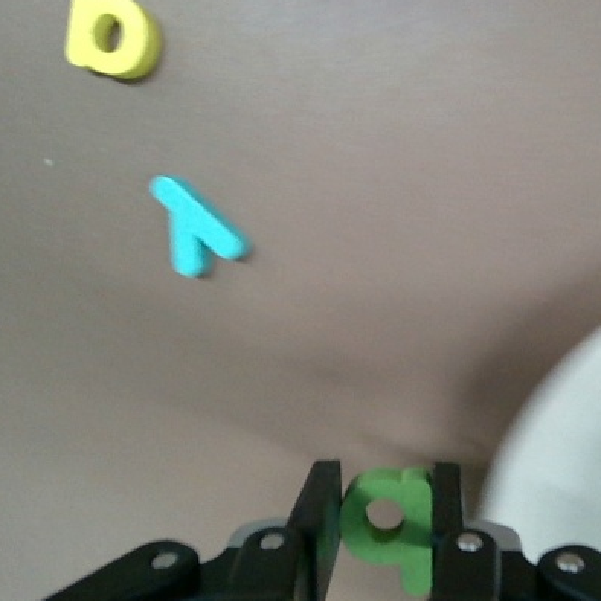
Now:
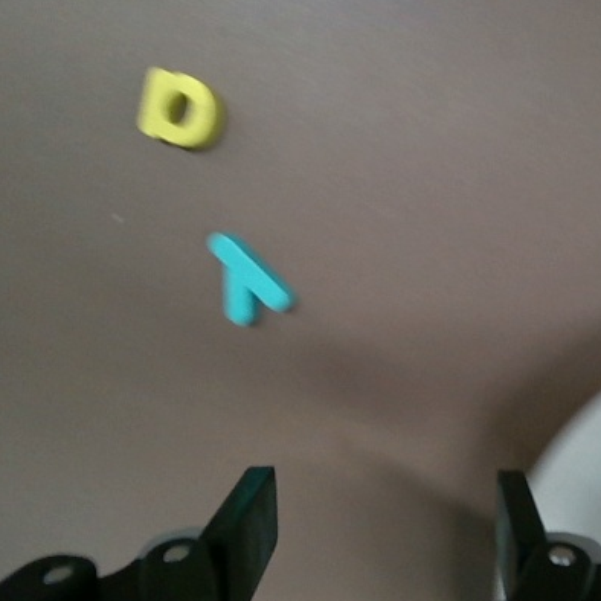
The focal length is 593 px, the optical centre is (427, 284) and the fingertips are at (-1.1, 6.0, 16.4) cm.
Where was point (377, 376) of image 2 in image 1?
[343, 330]
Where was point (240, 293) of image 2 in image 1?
[189, 242]
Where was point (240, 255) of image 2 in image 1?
[186, 199]
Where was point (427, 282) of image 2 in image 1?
[396, 225]
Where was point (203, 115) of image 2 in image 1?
[137, 40]
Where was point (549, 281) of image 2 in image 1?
[529, 222]
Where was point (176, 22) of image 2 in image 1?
out of view
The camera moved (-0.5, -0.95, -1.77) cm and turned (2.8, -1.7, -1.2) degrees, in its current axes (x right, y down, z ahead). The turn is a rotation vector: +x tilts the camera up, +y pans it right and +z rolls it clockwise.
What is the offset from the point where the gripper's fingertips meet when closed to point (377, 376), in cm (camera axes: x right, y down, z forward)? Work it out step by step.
Same point in image 1: (343, 330)
Lens distortion: small
Without the rotation = (343, 330) rotated by (-2.8, 1.7, 1.2) degrees = (359, 357)
Disparity in y = 357 − 376 = -19 px
Pixels from centre = 357 − 284 = 73 px
Depth = (focal length × move down − pixels from centre × move ahead) / disparity = (593 × (-0.95) − 73 × (-1.77)) / (-19) = (-563.35 − (-129.21)) / (-19) = -434.14 / (-19) = 22.8 cm
Right of the camera = (x − centre x) × depth / focal length = (377 − 427) × 22.8 / 593 = -1.9 cm
Down from the camera = (y − centre y) × depth / focal length = (376 − 284) × 22.8 / 593 = 3.5 cm
From the fingertips = (right, down, depth) − fingertips = (-1.9, 3.5, 22.8) − (-1.1, 6.0, 16.4) = (-0.8, -2.5, 6.4) cm
Between the fingers? no
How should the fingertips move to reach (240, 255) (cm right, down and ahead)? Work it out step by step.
Same point in image 1: (186, 199)
Lens distortion: small
Without the rotation = (186, 199) rotated by (-2.8, 1.7, 1.2) degrees = (209, 224)
Disparity in x = 209 − 240 = -31 px
Pixels from centre = 209 − 427 = -218 px
Depth = (focal length × move right − pixels from centre × move ahead) / disparity = (593 × (-0.5) − (-218) × (-1.77)) / (-31) = (-296.5 − 385.86) / (-31) = -682.36 / (-31) = 22.0 cm
Right of the camera = (x − centre x) × depth / focal length = (240 − 427) × 22.0 / 593 = -6.9 cm
Down from the camera = (y − centre y) × depth / focal length = (255 − 284) × 22.0 / 593 = -1.1 cm
From the fingertips = (right, down, depth) − fingertips = (-6.9, -1.1, 22.0) − (-1.1, 6.0, 16.4) = (-5.8, -7.1, 5.6) cm
Between the fingers? no
